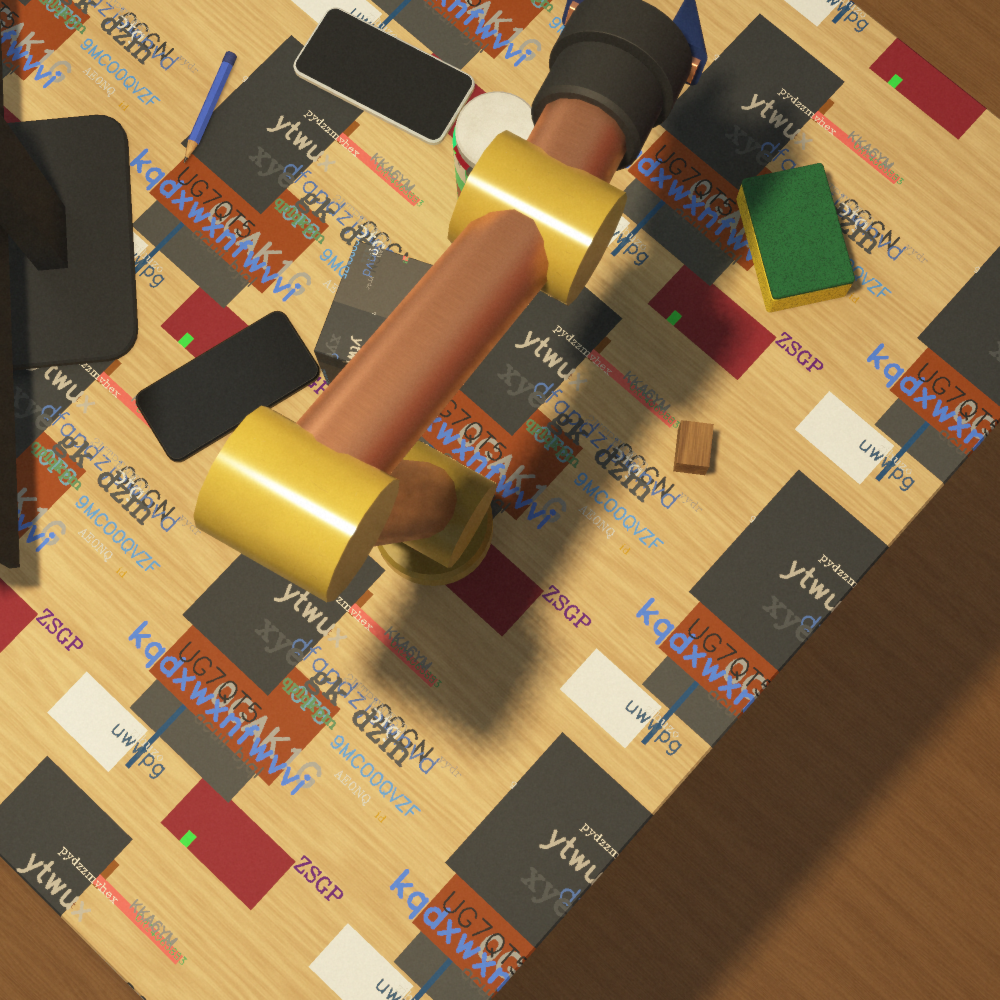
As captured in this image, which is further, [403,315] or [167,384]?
[167,384]

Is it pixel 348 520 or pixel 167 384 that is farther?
pixel 167 384

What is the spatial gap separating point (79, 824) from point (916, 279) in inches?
32.10

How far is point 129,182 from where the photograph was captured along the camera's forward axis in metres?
1.395

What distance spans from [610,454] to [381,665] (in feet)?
0.834

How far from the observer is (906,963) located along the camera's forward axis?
7.039 feet

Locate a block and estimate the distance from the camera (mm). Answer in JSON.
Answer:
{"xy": [693, 447], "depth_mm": 1316}

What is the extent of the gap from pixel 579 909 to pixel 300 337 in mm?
1083

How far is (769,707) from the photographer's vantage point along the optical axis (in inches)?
87.32

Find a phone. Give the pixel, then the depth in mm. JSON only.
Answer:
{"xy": [227, 386], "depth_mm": 1354}

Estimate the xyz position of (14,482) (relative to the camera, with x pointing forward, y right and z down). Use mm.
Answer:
(1250, -370, -13)

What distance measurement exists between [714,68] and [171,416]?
553 millimetres

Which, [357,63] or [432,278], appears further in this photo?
[357,63]

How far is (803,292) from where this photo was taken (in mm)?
1334

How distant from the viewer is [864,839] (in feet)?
7.151

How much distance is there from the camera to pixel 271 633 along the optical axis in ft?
4.325

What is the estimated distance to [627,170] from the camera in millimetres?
1399

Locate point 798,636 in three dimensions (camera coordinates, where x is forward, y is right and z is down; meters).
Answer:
(1.313, 0.239, 0.109)

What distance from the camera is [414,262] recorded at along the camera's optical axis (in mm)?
1211
